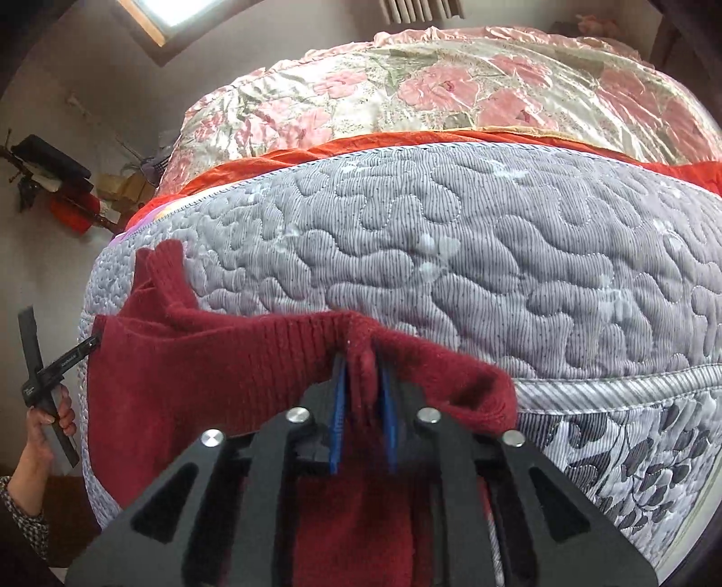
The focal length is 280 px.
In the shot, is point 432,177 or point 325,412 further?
point 432,177

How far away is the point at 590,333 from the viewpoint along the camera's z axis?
0.090 m

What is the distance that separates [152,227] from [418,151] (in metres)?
0.339

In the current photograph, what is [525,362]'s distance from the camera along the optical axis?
0.340 ft

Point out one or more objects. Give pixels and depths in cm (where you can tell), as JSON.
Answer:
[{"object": "floral satin quilt", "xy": [429, 90], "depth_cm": 49.3}, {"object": "sweater", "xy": [203, 384]}, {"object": "bedspread", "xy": [497, 271], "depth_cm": 11.1}]

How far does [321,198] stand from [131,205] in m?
2.397

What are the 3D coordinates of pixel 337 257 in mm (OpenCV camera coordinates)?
(-13, -21, 141)

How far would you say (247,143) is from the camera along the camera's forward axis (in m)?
0.637

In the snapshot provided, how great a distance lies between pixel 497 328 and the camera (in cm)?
10.9

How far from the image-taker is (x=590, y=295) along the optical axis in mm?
91

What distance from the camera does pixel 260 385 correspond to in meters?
0.133

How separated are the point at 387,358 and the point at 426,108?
0.581 meters

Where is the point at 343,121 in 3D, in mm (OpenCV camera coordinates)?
(-43, -404, 545)

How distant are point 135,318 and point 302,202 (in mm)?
187

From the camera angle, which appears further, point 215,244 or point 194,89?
point 194,89

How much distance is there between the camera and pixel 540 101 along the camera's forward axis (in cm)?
39.1

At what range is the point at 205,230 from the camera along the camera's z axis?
199mm

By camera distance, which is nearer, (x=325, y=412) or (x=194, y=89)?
(x=325, y=412)
